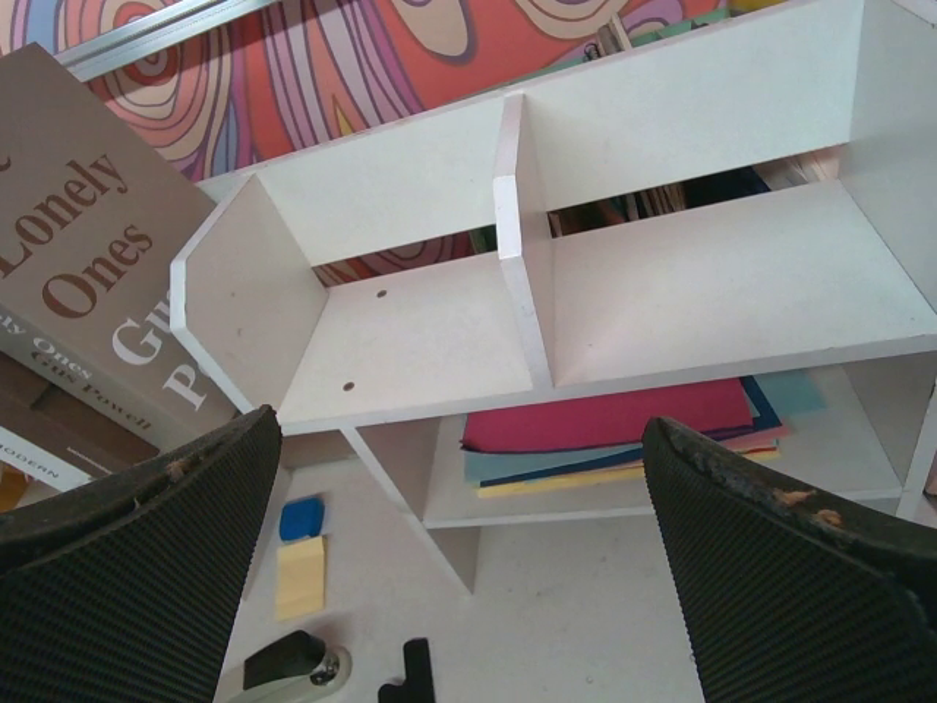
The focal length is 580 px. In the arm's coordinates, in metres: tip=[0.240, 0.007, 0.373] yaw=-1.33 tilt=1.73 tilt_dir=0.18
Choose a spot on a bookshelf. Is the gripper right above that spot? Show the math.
Bookshelf: pixel (808, 277)
Spot straight below the gripper: (564, 629)
Offset right in the picture ≈ 0.158 m
Offset up in the picture ≈ 0.165 m
Picture right, in the arm's axes = (cos(yaw), sin(yaw)) = (cos(-1.33), sin(-1.33)) = (0.238, -0.971)
Picture up, in the arm's axes = (-sin(yaw), cos(yaw)) = (0.971, 0.238)
Move = offset right · picture right + offset up · picture up = 0.158 · (0.238, -0.971) + 0.165 · (0.971, 0.238) = (0.198, -0.114) m
Target = tip + move = (0.240, 0.007) + (0.198, -0.114) = (0.438, -0.107) m
Distance to move = √(0.198² + (-0.114)²) = 0.228 m
Lined up (within 0.02 m)? 0.228 ≥ 0.02, so no
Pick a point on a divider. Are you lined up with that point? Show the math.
Divider: pixel (524, 240)
Spot straight below the gripper: (564, 629)
Offset right in the picture ≈ 0.019 m (measured parallel to the ground, though from here the point appears left of the landing spot)
Offset up in the picture ≈ 0.141 m
Picture right, in the arm's axes = (cos(yaw), sin(yaw)) = (cos(-1.33), sin(-1.33)) = (0.238, -0.971)
Picture up, in the arm's axes = (-sin(yaw), cos(yaw)) = (0.971, 0.238)
Move = offset right · picture right + offset up · picture up = 0.019 · (0.238, -0.971) + 0.141 · (0.971, 0.238) = (0.141, 0.015) m
Target = tip + move = (0.240, 0.007) + (0.141, 0.015) = (0.381, 0.022) m
Distance to move = √(0.141² + 0.015²) = 0.142 m
Lined up (within 0.02 m)? 0.142 ≥ 0.02, so no
